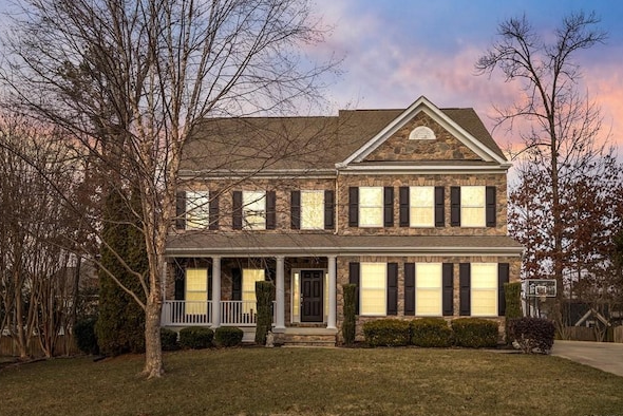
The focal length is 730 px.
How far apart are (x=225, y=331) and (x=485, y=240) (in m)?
8.65

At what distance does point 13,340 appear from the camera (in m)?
23.6

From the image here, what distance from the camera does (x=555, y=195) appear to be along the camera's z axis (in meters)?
31.9

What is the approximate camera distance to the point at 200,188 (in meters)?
24.4

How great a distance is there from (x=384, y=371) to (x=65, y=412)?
655 centimetres

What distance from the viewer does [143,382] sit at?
14.3m

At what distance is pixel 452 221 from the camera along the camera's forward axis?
23.5m

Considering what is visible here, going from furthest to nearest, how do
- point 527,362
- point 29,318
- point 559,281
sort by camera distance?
point 559,281 → point 29,318 → point 527,362

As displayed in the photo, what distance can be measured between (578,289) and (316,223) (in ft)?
46.7

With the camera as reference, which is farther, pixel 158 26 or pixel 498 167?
pixel 498 167

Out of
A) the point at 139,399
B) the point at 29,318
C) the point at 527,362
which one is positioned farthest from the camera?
the point at 29,318

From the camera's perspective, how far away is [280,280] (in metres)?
23.2

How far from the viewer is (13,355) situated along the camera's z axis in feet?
78.1

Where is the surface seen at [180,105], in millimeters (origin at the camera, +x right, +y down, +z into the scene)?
(-2548, -1995, 14104)

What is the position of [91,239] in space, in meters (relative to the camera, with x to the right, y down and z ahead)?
(-7.57, 1.07, 24.99)

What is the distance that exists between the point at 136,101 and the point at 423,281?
12249 millimetres

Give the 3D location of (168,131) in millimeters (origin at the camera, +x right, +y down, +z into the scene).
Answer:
(-2796, -1496, 14220)

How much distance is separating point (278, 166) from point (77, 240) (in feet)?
27.4

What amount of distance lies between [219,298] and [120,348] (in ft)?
16.6

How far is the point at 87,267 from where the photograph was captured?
32.2 metres

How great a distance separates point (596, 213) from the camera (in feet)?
102

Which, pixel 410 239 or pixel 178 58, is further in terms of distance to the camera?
pixel 410 239

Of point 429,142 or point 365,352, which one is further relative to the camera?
point 429,142
